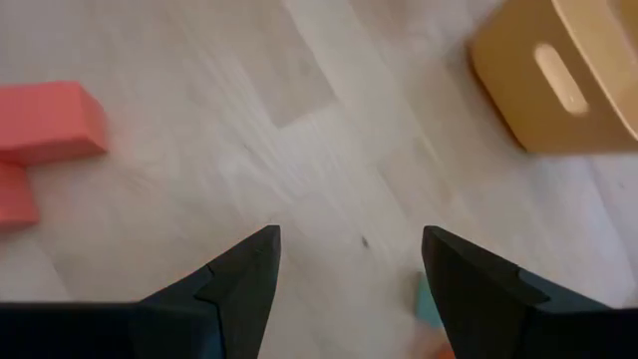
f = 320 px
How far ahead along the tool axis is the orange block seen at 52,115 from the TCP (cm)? 5.3 centimeters
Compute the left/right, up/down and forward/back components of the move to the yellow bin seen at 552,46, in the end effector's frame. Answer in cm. right: 12.4 centimeters, up: 6.4 centimeters and forward: 10.7 centimeters
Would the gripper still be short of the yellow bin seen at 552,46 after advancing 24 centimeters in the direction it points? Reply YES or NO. NO
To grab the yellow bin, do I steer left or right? right
